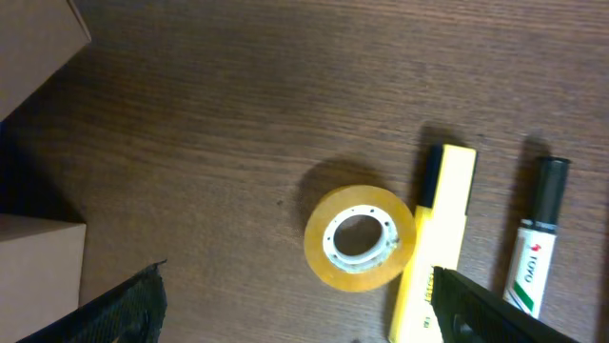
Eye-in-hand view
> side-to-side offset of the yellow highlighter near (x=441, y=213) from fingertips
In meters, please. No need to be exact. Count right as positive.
0.07
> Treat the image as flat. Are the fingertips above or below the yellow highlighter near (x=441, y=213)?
below
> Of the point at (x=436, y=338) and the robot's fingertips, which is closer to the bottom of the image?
the point at (x=436, y=338)
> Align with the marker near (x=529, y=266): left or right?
right
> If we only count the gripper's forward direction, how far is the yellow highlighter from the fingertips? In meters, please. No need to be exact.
0.06
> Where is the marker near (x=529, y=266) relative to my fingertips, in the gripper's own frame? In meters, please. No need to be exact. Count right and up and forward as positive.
0.11, -0.04, 0.05
